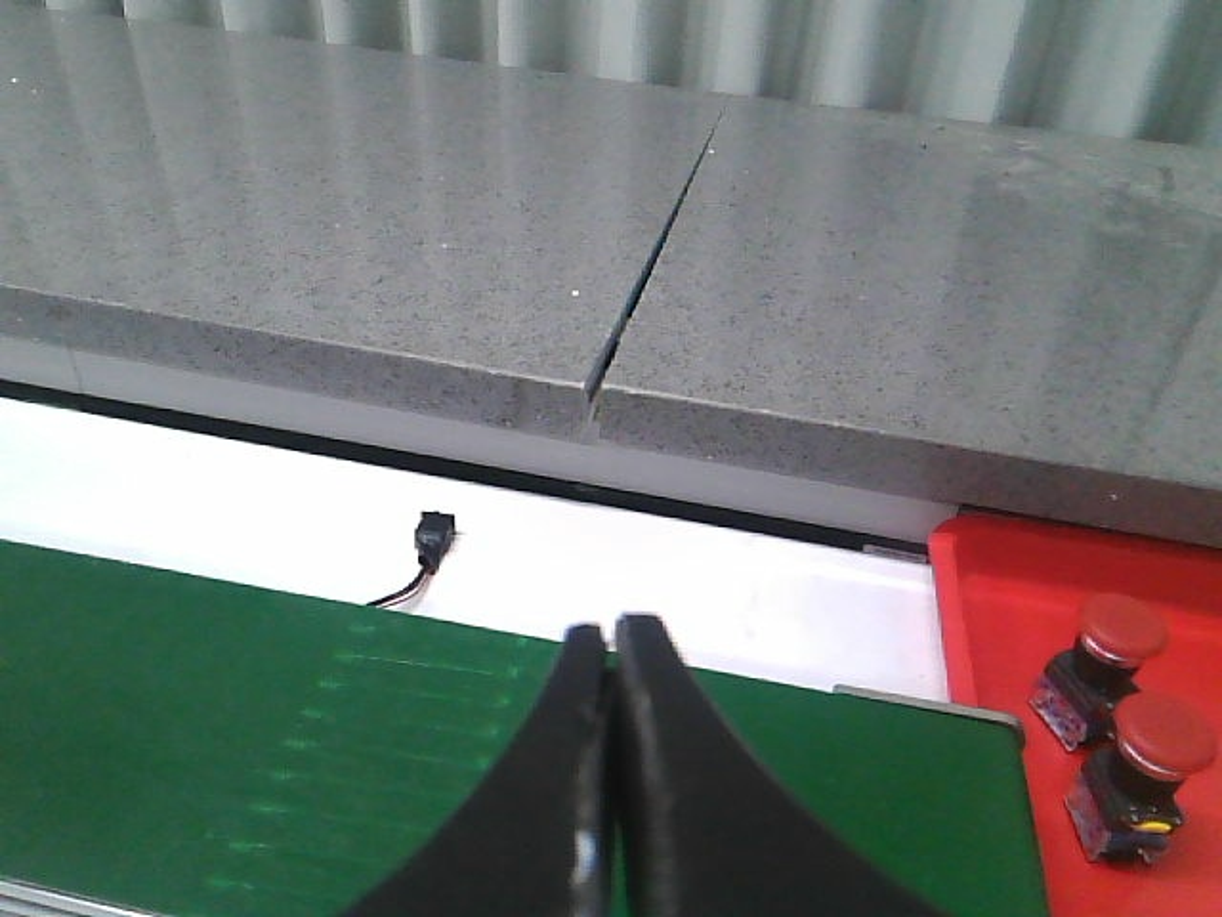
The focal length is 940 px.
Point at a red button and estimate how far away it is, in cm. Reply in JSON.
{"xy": [1165, 736], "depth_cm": 38.1}
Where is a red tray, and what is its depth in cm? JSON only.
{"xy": [1012, 577], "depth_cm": 55.3}
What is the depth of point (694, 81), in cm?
105.5
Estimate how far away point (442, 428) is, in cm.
59.8
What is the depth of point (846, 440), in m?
0.52
